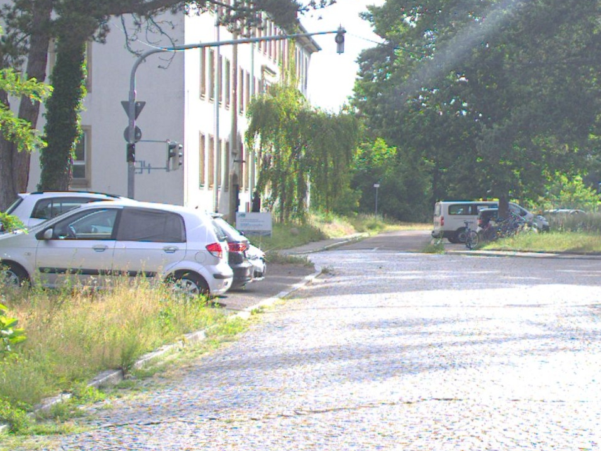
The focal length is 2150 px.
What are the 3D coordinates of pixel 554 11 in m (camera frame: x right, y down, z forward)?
(8.47, -7.09, 71.76)

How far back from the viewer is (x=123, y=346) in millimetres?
20833

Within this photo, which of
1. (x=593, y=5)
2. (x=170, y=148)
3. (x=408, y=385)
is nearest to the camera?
(x=408, y=385)

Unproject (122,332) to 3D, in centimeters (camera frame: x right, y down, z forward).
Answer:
(-180, 107, 2182)

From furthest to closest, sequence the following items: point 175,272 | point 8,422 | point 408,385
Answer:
point 175,272 > point 408,385 > point 8,422

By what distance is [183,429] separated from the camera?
14.8 meters

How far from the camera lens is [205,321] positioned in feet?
83.3

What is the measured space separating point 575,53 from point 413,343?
51620 millimetres

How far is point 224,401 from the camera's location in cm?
1705

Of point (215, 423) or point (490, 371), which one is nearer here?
point (215, 423)

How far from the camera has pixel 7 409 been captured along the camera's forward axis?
1479 cm

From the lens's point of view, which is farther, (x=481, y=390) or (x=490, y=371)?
(x=490, y=371)

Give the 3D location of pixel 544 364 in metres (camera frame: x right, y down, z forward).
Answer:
(2.32, 1.31, 20.42)

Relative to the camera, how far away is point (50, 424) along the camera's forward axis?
15.1 metres

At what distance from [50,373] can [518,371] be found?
4.80 m

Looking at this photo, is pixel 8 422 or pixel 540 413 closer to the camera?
pixel 8 422

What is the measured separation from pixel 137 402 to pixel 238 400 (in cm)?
89

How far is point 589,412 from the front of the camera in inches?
627

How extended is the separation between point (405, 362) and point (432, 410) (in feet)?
15.2

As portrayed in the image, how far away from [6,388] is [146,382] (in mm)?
3737

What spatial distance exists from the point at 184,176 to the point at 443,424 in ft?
212

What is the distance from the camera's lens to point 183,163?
7911 cm

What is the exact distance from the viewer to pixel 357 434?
14255 millimetres
